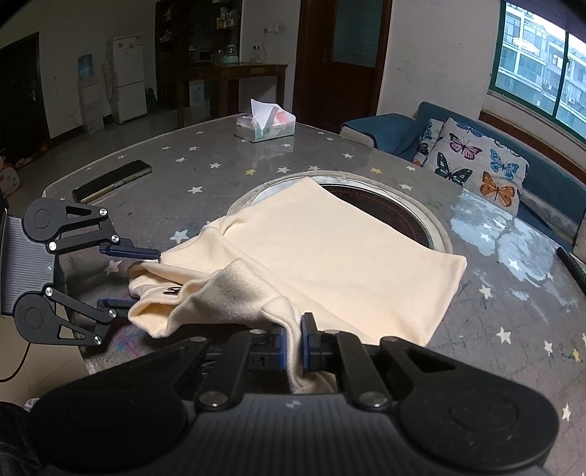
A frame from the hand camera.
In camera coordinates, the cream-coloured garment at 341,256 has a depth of 31.6 cm.
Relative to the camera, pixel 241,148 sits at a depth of 56.1 cm.
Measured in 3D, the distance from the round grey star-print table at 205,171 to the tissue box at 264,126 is 20.2 cm.
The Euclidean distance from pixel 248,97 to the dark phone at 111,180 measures 274.4 cm.
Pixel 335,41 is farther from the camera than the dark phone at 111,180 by 158.3 cm.
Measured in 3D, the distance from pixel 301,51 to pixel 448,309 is 259.8 cm.
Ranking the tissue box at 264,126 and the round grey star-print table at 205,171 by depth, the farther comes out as the tissue box.
